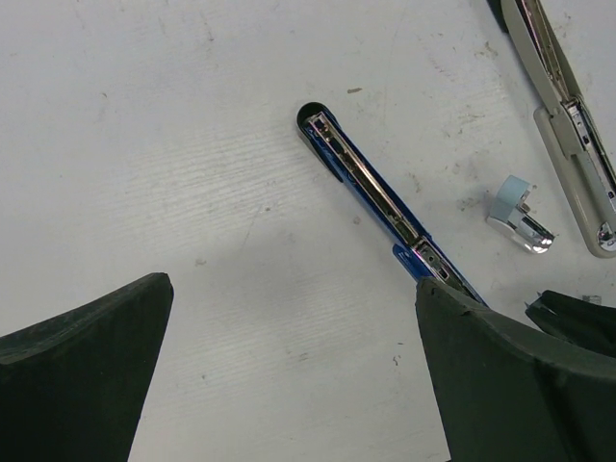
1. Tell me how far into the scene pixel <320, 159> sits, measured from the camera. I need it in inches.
roughly 13.9 inches
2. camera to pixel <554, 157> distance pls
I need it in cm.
roughly 37.1 centimeters
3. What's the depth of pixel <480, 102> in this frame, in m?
roughly 0.367 meters
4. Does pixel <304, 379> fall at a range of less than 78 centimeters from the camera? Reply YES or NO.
YES
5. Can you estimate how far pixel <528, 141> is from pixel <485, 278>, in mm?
roughly 130 millimeters
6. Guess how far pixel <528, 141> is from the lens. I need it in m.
roughly 0.373 meters
